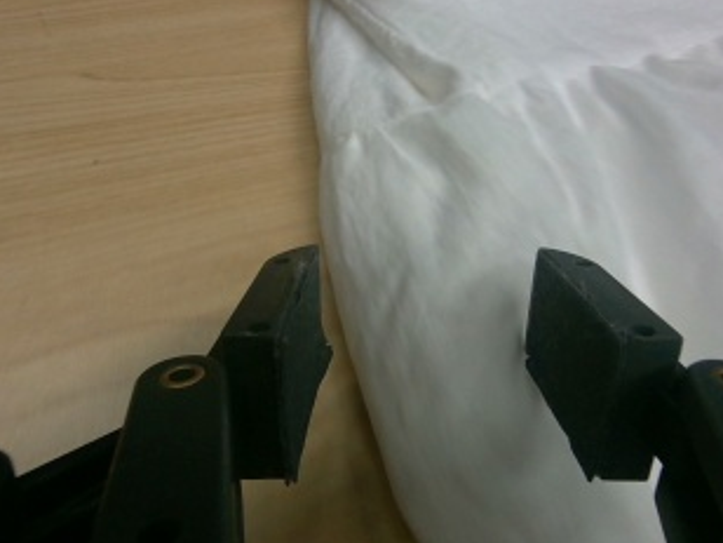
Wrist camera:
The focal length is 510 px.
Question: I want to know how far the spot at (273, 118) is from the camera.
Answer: 18.2 cm.

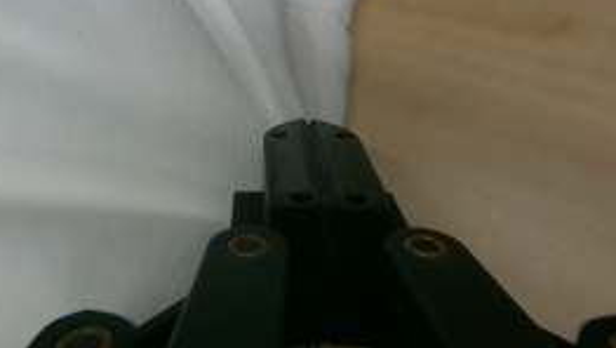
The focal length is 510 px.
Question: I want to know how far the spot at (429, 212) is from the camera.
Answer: 13.6 cm.

